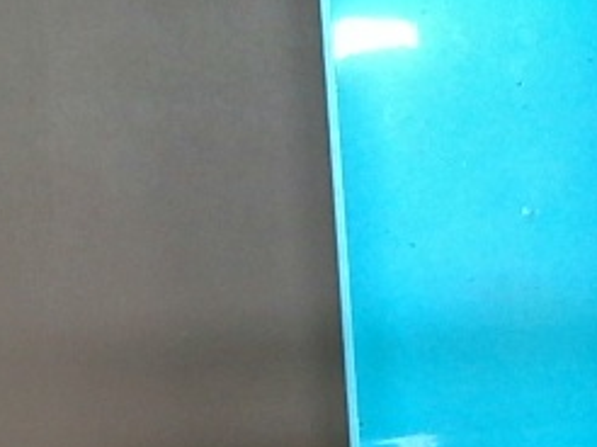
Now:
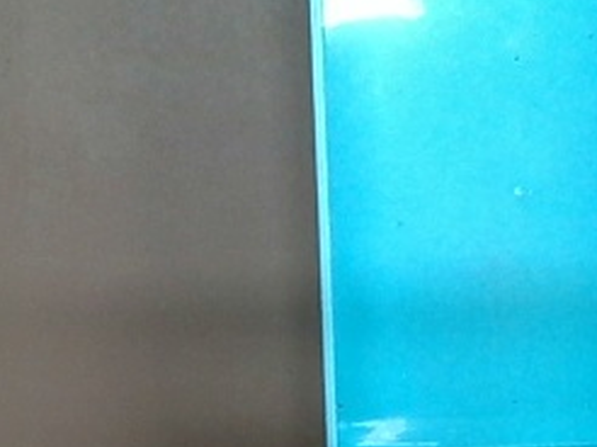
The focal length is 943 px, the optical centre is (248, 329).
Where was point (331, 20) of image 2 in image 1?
[340, 52]
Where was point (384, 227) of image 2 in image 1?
[398, 249]
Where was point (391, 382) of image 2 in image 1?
[412, 400]
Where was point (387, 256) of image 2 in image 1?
[401, 277]
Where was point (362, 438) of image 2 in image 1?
out of view
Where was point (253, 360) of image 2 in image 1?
[274, 382]
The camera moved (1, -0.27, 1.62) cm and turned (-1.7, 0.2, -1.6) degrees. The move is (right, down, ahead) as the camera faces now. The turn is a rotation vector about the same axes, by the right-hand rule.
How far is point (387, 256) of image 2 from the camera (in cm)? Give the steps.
Match in image 1: (401, 277)
Lens distortion: small
Corrected for the turn = (401, 277) rotated by (1.7, -0.2, 1.6) degrees = (400, 253)
Shift in x = 400 - 387 = 13 px
Pixels from centre = 400 - 248 = 152 px
Depth = (focal length * move right - pixels from centre * move ahead) / shift = (943 * 1 - 152 * 1.62) / 13 = (943 - 246.24) / 13 = 696.76 / 13 = 53.6 cm
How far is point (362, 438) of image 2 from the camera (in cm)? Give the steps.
Match in image 1: out of view, so can't triangulate
Depth by eye: about 55.5 cm
